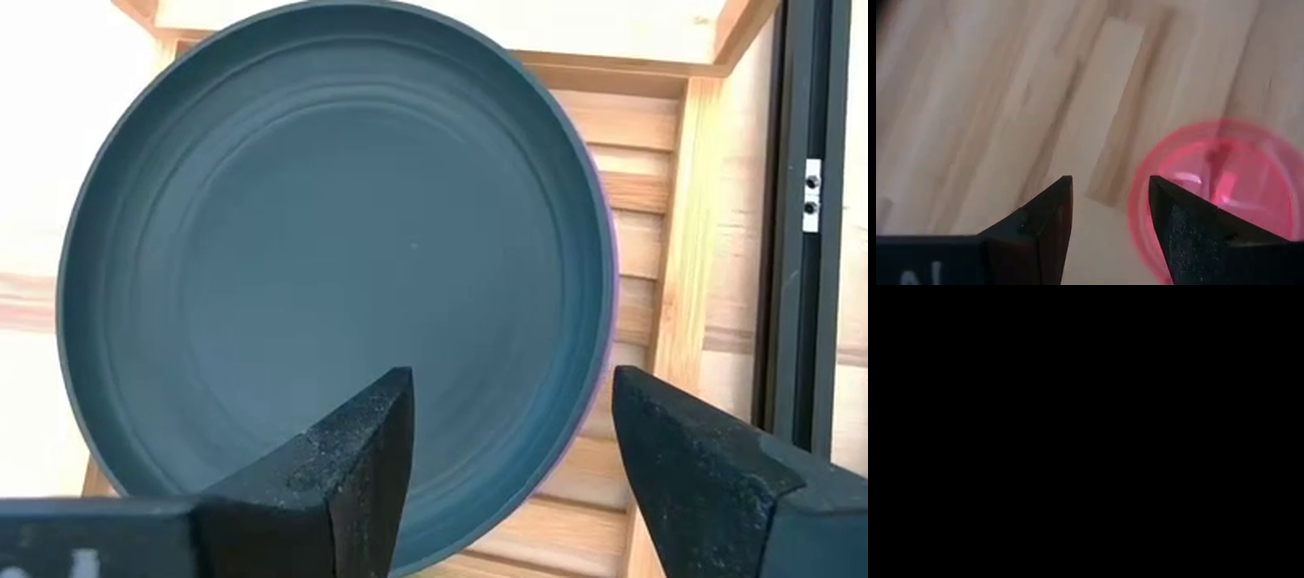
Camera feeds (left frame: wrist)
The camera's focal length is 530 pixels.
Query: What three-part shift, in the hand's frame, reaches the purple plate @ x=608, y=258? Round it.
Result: Right 3cm, up 1cm, forward 6cm
